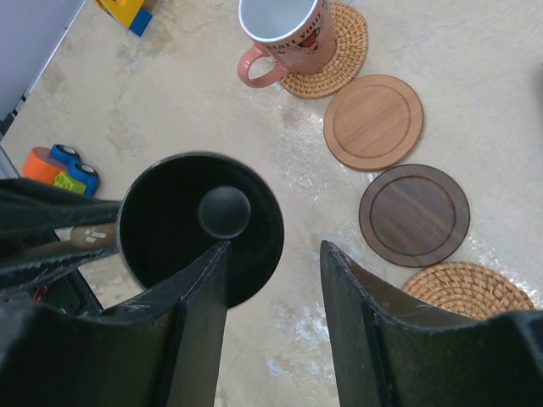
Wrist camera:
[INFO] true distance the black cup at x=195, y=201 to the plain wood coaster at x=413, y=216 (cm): 20
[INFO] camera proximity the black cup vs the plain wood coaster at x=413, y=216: black cup
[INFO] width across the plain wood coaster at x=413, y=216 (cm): 9
